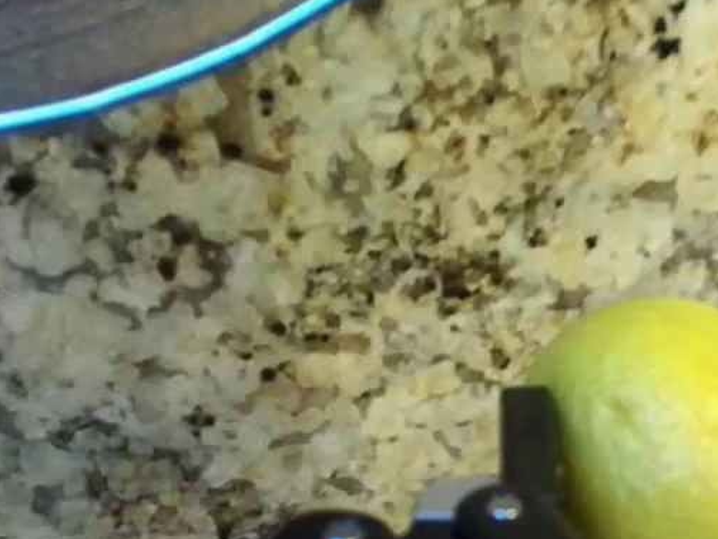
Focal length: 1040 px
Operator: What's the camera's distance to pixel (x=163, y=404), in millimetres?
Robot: Depth: 304mm.
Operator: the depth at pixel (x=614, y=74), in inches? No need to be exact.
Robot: The depth is 11in.
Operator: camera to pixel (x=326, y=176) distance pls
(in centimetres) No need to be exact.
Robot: Looks like 29cm.
